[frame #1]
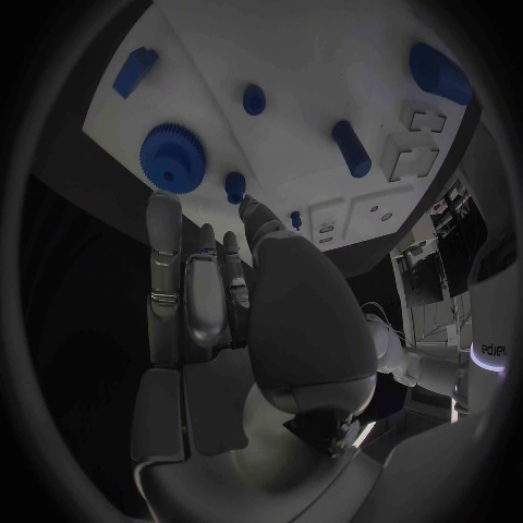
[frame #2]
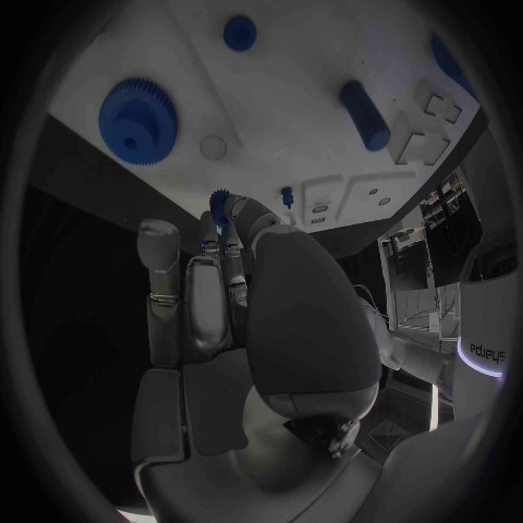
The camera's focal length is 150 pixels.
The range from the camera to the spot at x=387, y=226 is 0.32 m.
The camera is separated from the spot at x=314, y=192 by 0.17 m.
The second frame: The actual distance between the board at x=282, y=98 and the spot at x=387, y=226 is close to 0.43 m.
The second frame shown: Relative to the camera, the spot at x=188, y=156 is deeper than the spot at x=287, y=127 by 0.02 m.
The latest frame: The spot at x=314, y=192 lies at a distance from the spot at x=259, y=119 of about 0.11 m.
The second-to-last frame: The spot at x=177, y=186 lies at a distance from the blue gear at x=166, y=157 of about 0.03 m.
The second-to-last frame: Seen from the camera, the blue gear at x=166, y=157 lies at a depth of 0.09 m.
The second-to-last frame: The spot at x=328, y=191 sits 0.17 m from the camera.
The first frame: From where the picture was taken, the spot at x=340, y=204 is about 0.18 m away.
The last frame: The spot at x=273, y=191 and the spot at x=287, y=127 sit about 0.09 m from each other.
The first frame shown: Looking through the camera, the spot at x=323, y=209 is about 0.18 m away.
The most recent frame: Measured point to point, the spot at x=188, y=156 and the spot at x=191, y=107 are 0.04 m apart.
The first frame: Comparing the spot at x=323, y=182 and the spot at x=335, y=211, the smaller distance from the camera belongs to the spot at x=323, y=182.
